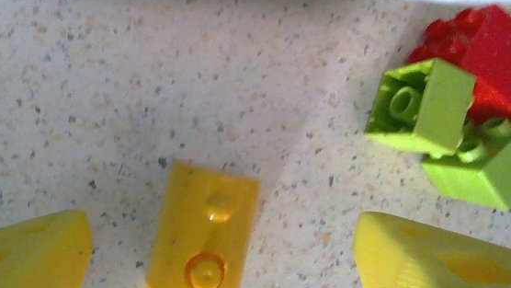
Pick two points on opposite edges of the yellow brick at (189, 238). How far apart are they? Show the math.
Actual size ≈ 3.2 cm
Opposite edges: (157, 231), (247, 251)
Size in pixels = √((247 − 157)² + (251 − 231)²) = 92 px
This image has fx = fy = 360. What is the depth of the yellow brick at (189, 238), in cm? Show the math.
Depth = focal length × actual size / size in pixels = 360 × 3.2 / 92 = 12.5 cm
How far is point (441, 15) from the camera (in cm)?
17.3
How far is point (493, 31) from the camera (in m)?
0.140
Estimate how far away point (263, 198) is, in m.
0.149
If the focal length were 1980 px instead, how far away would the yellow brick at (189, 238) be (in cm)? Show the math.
Depth = focal length × actual size / size in pixels = 1980 × 3.2 / 92 = 68.9 cm
